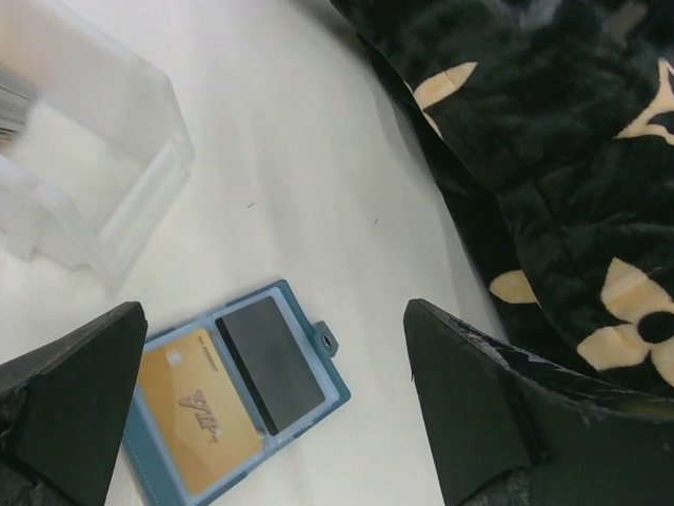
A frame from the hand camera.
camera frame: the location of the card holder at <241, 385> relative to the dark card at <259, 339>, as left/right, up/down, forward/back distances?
Left by 0.4in, down by 1.0in and back by 0.9in
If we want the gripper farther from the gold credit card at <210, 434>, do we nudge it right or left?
Right
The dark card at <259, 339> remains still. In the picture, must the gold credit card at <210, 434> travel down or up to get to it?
Up
